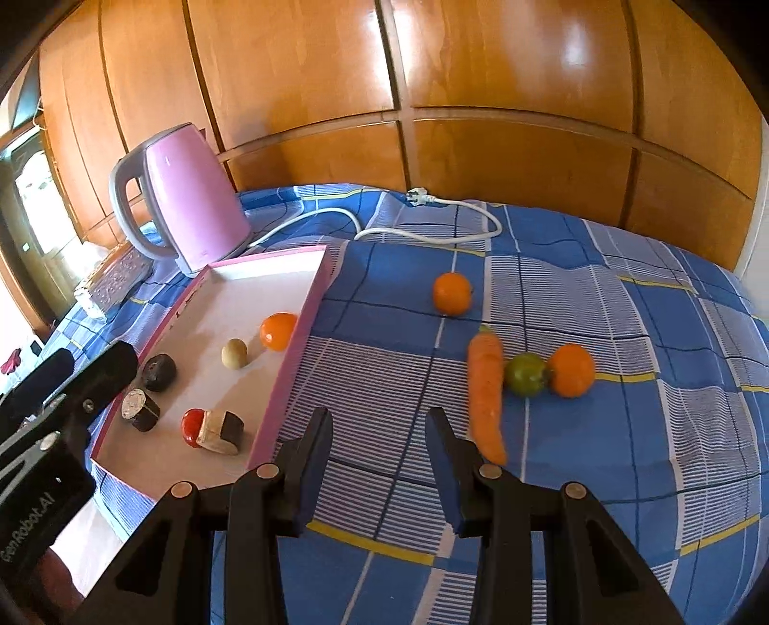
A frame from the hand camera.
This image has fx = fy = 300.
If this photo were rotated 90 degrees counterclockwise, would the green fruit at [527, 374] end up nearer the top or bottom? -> top
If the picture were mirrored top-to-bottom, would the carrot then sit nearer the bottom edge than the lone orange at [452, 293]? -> no
